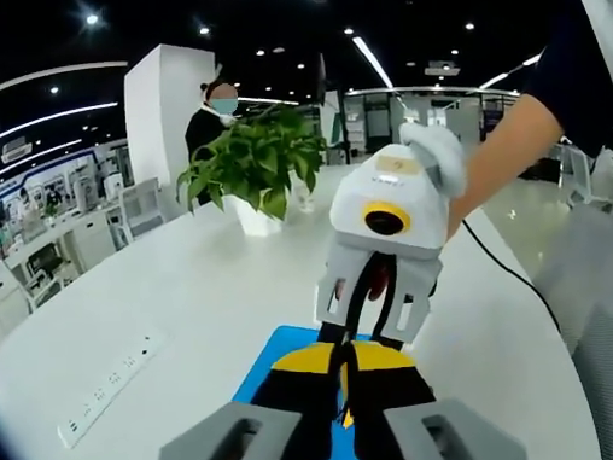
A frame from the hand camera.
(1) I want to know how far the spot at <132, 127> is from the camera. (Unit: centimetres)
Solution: 274
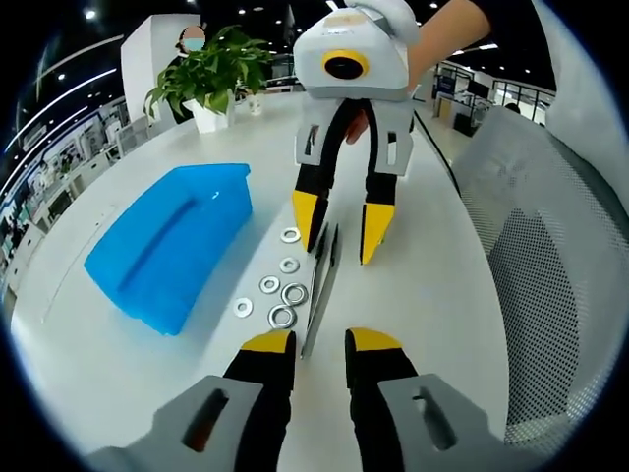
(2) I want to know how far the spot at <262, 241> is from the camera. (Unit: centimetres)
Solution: 18
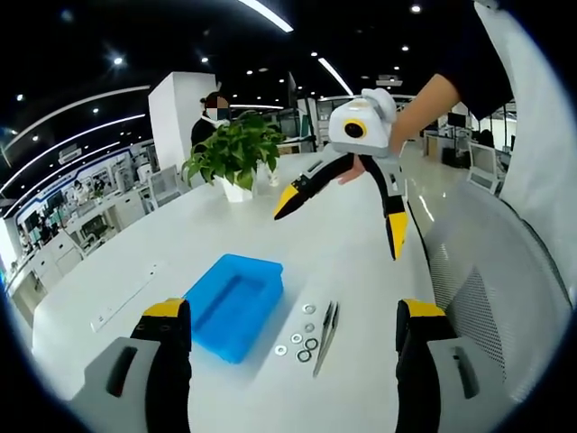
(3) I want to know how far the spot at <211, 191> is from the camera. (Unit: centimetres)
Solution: 98
